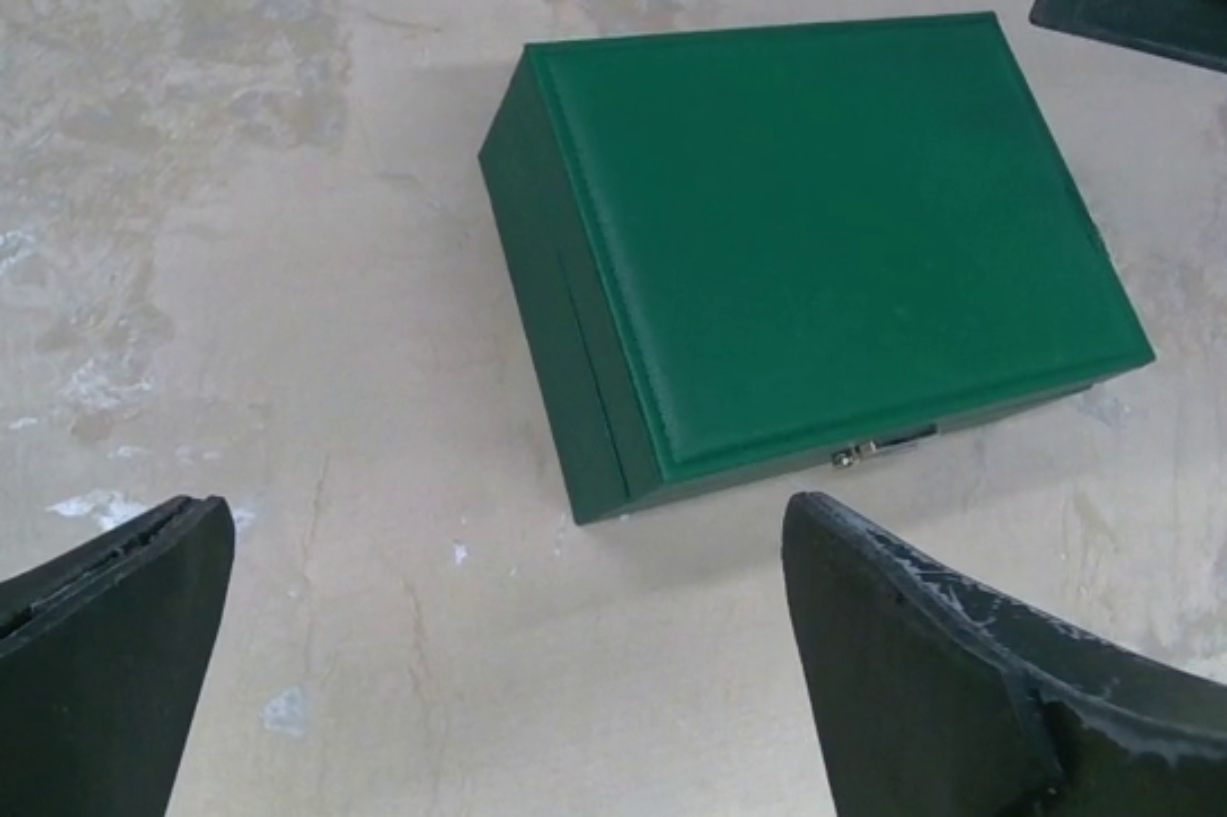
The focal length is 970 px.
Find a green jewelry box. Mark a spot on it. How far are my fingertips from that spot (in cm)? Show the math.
Where the fingertips would meet: at (502, 517), depth ≈ 14.8 cm
Green jewelry box: at (808, 262), depth ≈ 35.8 cm
Forward = object depth - fingertip depth = 35.8 - 14.8 = 21.0 cm
Right of the fingertips ≈ 10.2 cm
Down from the fingertips ≈ -5.8 cm
Straight-line distance = √(forward² + right² + down²) = √(21.0² + 10.2² + (-5.8)²) = 24.1 cm
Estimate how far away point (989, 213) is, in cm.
39.2
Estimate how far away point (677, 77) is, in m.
0.370
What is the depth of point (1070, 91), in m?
0.561
